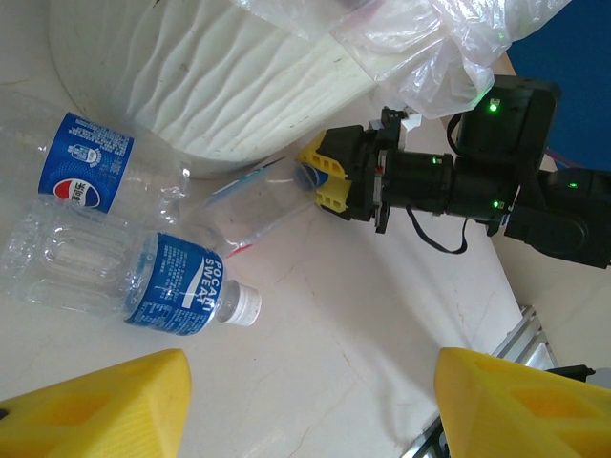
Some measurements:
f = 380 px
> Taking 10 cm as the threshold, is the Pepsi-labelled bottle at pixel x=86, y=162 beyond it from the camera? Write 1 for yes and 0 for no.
1
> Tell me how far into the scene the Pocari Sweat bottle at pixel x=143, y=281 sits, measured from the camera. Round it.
Roughly 23 cm.
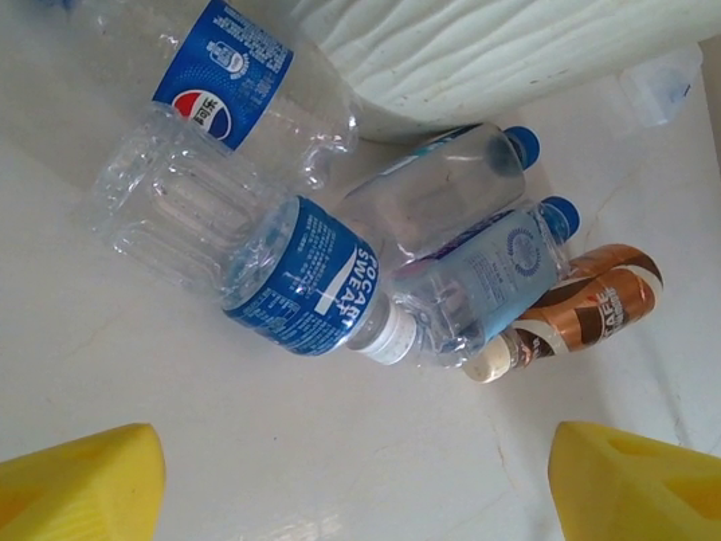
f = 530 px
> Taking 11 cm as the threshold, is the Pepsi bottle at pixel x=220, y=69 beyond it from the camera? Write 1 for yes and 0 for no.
1
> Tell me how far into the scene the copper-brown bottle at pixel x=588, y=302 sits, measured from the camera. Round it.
Roughly 34 cm.
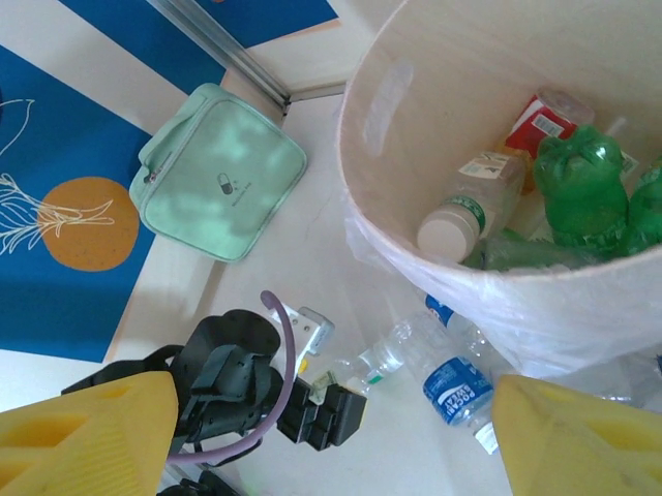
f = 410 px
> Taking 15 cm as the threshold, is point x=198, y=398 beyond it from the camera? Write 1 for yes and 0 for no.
1
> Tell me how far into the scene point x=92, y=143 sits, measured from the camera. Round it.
Roughly 67 cm.
